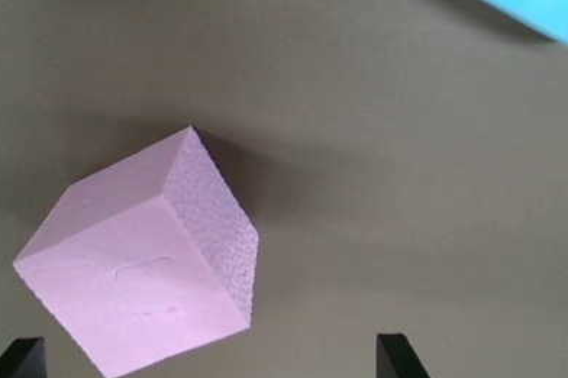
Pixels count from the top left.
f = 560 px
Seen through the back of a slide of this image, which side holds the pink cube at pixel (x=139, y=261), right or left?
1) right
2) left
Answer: 1
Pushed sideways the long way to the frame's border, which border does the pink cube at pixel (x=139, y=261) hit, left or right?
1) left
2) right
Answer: 2
